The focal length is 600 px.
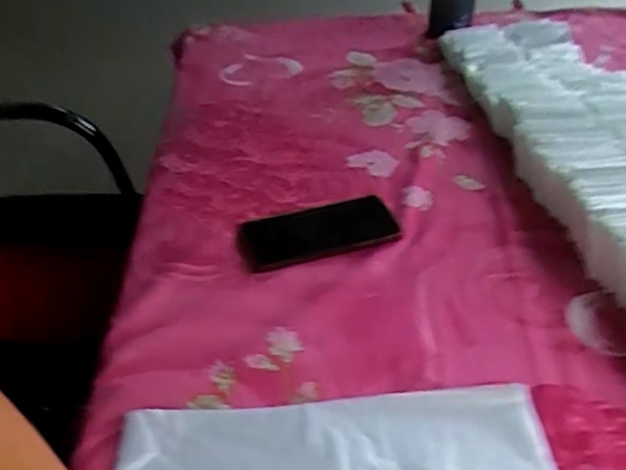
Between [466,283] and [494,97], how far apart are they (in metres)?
0.302

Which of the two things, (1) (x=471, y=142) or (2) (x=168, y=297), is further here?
(1) (x=471, y=142)

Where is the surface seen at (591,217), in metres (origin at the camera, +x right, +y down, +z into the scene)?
(0.262, -0.017, 0.564)

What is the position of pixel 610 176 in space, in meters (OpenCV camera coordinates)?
(0.297, -0.058, 0.598)

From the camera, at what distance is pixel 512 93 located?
29.38 inches

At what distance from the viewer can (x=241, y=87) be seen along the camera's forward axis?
86.4cm

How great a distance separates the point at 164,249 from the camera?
2.020 feet

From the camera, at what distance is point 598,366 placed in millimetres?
500

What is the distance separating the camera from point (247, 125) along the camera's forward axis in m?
0.795

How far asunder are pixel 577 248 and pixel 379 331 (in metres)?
0.239

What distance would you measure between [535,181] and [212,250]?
0.366 m

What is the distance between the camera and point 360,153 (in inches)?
28.74

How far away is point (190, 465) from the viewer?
435mm

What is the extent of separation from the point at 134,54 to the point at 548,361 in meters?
0.651

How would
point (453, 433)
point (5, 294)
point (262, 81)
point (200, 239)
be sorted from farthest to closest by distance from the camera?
point (5, 294) > point (262, 81) > point (200, 239) > point (453, 433)

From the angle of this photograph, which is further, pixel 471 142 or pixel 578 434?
pixel 471 142

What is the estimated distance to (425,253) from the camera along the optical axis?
60.9 cm

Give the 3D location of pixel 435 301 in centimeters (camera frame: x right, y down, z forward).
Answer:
(11.4, 6.2, 55.9)

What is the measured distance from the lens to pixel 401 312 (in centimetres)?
54.5

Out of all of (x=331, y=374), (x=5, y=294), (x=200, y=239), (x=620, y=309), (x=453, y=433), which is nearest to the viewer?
(x=453, y=433)

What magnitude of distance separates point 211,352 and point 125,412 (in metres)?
0.083

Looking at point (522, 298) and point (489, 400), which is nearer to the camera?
point (489, 400)

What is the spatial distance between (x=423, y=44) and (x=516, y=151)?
0.262 m
